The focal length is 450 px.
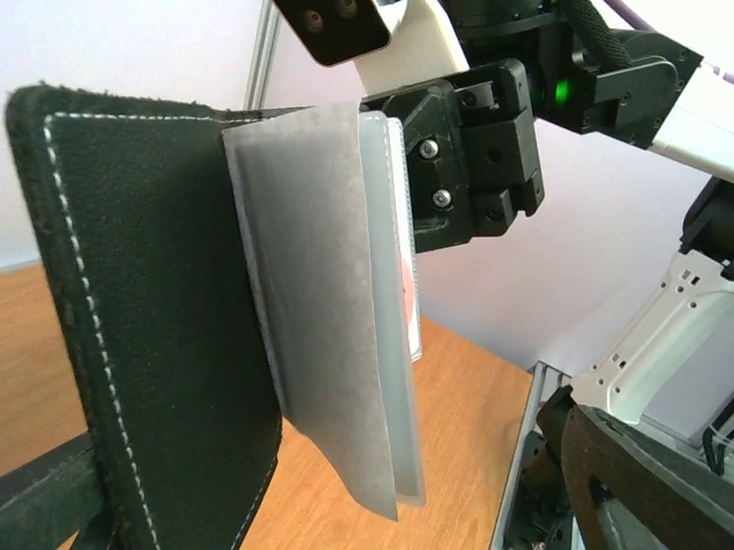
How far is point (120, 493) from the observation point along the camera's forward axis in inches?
2.81

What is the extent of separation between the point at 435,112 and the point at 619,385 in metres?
0.41

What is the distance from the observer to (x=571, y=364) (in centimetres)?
80.6

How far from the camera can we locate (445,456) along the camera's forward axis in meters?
0.56

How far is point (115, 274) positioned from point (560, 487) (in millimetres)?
566

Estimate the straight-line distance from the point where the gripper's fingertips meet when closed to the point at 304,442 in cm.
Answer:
45.7

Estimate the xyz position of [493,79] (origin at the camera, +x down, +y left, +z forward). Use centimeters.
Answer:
(-7.4, -5.0, 17.3)

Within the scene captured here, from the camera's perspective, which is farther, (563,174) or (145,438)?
(563,174)

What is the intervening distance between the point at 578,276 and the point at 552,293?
0.05 metres

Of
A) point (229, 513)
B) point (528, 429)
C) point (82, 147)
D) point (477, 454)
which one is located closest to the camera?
point (82, 147)

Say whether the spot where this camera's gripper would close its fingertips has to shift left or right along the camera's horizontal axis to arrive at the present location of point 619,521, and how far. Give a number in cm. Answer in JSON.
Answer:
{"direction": "right", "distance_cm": 4.5}

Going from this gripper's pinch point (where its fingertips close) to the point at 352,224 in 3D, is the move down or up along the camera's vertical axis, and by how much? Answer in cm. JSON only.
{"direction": "up", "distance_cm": 4.3}

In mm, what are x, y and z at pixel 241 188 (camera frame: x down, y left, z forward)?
(-19, 28, 103)

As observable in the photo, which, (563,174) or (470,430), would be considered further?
(563,174)

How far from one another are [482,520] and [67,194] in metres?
0.55

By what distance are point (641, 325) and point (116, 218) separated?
1.631 ft

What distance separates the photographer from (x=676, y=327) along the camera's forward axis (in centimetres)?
41.9

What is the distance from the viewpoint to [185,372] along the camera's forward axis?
83mm

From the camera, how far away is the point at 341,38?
18.2 cm

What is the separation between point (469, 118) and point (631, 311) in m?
0.70

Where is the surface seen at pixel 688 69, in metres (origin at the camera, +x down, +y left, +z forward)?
(-0.113, -0.181, 0.247)

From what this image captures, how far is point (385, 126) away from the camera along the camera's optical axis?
0.08 m

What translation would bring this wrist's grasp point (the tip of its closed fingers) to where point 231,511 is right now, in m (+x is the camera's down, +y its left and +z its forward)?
(0.018, 0.029, 0.002)

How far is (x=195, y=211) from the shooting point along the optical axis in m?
0.09

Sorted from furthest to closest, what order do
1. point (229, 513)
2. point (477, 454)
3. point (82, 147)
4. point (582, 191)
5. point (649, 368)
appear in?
point (582, 191)
point (477, 454)
point (649, 368)
point (229, 513)
point (82, 147)

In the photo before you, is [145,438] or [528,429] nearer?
[145,438]

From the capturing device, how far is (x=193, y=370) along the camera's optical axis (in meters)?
0.09
